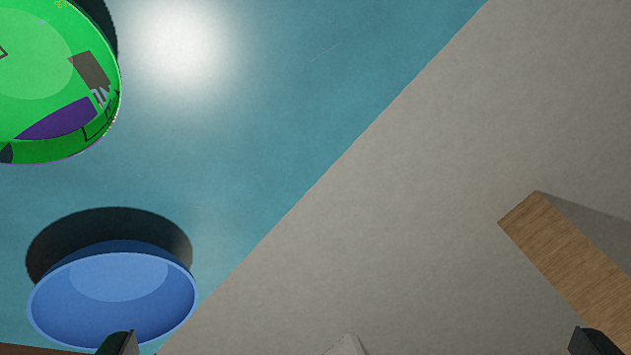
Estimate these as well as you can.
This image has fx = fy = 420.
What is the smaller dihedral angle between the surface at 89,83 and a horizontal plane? 29°.
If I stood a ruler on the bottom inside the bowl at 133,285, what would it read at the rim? 1.5 in.
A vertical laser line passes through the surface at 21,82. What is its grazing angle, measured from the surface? 90°.
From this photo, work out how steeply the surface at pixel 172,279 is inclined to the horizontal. 47°.
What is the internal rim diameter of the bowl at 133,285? 5.4 in.
